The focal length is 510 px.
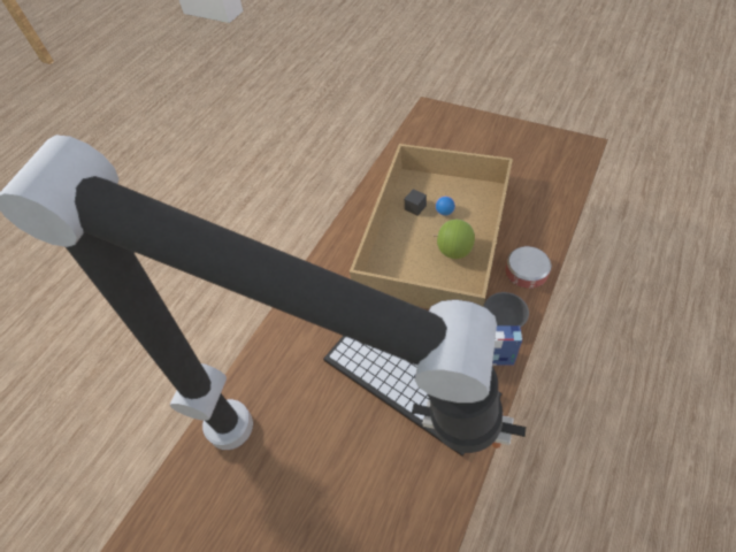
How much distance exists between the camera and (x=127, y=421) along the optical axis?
1679 mm

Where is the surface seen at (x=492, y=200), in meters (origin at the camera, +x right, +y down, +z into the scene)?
(0.284, -0.171, 1.154)

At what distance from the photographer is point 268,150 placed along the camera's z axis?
2425mm

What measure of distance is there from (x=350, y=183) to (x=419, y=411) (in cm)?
174.9

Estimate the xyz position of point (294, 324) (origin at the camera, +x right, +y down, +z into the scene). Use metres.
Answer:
(-0.145, 0.097, 1.008)

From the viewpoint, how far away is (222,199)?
7.394ft

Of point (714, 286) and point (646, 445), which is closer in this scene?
point (646, 445)

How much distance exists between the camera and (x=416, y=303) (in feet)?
3.283

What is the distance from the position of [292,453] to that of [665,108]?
2.391 metres

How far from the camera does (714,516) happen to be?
1378 mm

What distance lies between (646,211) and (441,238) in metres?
1.394

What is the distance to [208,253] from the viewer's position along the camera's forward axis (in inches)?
15.56

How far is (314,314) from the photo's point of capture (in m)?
0.406

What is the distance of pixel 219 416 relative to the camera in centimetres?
80.2

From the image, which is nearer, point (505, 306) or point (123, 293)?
point (123, 293)

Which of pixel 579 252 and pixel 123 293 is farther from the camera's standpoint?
pixel 579 252

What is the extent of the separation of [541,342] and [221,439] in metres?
1.209
